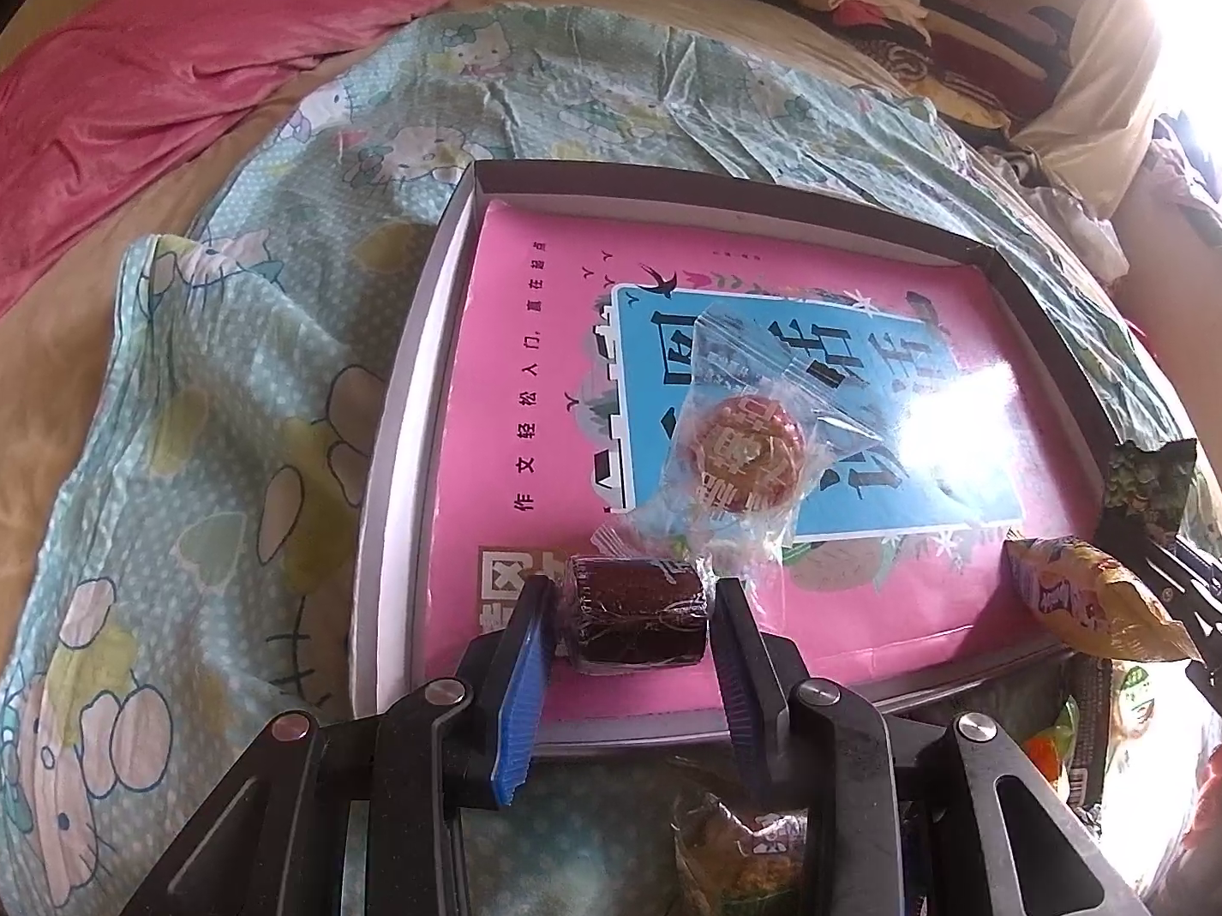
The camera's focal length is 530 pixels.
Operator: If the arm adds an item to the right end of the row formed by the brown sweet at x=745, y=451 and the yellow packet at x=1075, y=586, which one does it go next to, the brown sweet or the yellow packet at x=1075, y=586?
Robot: the yellow packet
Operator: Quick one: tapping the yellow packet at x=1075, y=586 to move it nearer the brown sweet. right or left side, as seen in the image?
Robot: right
